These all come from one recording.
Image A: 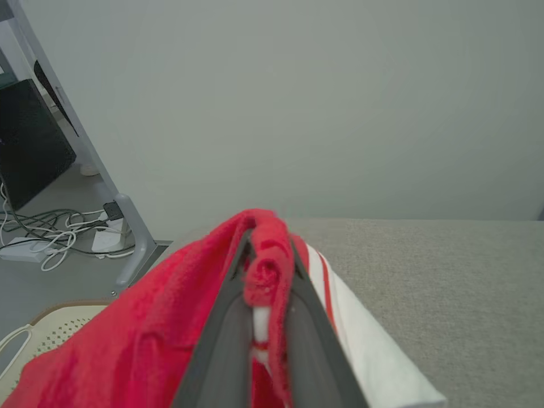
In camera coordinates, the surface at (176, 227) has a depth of 74.5 centimeters.
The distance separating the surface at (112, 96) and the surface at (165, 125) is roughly 11.4 centimeters.
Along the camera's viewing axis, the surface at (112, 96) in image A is 54.5 centimeters out.
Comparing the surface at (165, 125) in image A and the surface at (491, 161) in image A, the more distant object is the surface at (165, 125) in image A.
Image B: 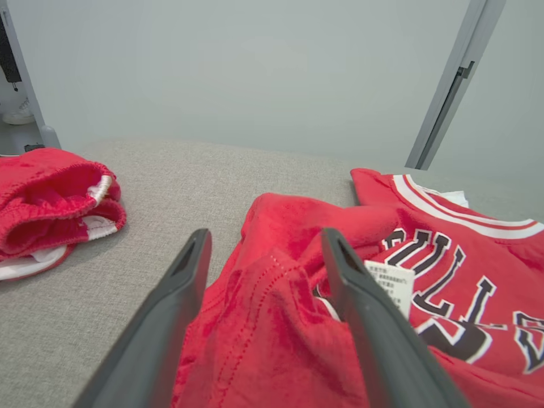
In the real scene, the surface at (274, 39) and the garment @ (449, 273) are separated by 57.1 centimeters, point to point.
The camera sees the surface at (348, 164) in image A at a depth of 53.5 centimeters.
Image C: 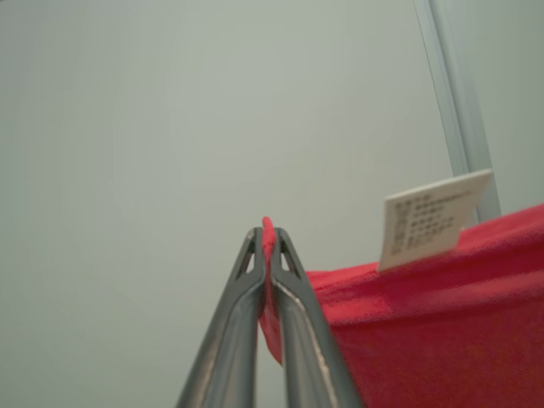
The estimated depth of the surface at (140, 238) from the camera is 43.7 centimeters.
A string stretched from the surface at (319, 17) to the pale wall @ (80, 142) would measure 43.5 centimeters.
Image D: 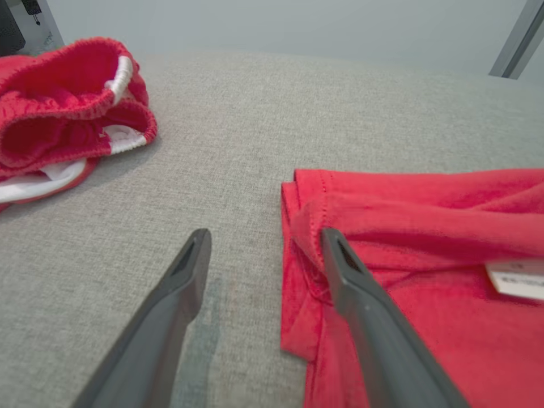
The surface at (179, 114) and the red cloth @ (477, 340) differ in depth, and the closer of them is the red cloth @ (477, 340).
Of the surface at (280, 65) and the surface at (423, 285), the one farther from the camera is the surface at (280, 65).
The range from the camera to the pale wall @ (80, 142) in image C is 44.0 centimeters.
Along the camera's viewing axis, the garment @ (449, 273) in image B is 19.6 centimeters out.
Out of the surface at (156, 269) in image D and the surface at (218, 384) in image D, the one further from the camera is the surface at (156, 269) in image D.
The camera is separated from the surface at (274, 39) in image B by 59.0 centimeters.
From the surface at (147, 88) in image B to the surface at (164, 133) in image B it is 11.1 centimeters.
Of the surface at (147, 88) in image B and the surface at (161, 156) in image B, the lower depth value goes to the surface at (161, 156) in image B.
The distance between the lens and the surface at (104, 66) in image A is 51.3 centimeters.
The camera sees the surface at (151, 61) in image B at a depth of 63.3 centimeters.
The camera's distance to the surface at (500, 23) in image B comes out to 53.7 centimeters.
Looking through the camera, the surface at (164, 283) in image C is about 43.1 centimeters away.
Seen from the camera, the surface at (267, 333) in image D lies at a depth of 10.8 centimeters.
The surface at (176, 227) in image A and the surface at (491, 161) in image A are 71.0 centimeters apart.
